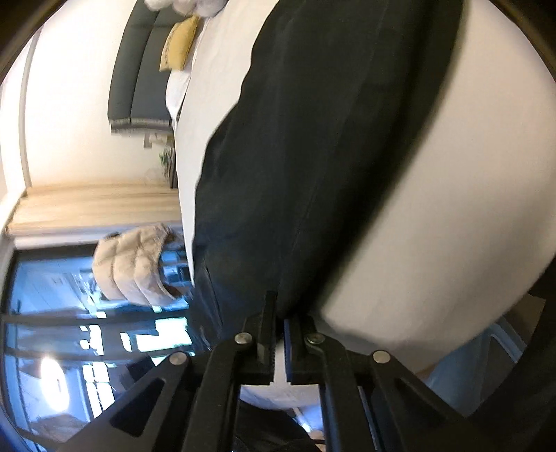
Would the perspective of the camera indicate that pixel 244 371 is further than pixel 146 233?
No

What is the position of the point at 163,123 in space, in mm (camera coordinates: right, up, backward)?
(-1129, 1139, -1654)

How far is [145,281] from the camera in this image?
108.9 cm

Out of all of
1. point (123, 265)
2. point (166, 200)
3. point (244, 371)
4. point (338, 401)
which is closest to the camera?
point (338, 401)

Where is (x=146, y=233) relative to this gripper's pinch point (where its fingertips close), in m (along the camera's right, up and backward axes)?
(-0.894, 0.075, -1.112)

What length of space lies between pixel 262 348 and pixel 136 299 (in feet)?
4.524

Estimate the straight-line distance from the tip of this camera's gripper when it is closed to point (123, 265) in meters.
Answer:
1.357

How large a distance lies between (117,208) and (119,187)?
0.344m

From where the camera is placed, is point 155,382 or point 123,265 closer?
point 155,382

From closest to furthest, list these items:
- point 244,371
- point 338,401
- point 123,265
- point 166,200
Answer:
point 338,401 → point 244,371 → point 123,265 → point 166,200

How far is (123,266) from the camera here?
1067 millimetres

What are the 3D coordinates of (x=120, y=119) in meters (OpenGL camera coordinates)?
(-1.534, 1.163, -1.386)

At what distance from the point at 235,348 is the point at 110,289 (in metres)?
1.415

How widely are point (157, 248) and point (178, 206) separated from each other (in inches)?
32.29

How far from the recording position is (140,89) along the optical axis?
4.170 ft

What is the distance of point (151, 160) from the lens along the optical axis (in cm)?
199.0

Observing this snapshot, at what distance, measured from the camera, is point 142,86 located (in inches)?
49.32

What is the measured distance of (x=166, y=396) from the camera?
0.048m

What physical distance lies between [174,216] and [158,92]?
122.5 centimetres

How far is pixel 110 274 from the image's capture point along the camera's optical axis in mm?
1021

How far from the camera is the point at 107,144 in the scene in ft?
5.121

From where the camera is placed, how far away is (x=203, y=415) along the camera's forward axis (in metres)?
0.043

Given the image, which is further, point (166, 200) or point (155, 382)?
point (166, 200)

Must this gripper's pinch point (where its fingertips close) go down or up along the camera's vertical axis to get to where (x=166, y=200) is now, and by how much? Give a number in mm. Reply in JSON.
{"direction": "up", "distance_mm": 425}

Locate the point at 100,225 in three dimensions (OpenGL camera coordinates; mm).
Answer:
(-1598, 127, -1414)

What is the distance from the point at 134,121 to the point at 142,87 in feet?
1.191

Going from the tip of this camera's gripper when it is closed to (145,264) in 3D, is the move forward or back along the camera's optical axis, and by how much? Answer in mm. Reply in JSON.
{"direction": "forward", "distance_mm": 1000}
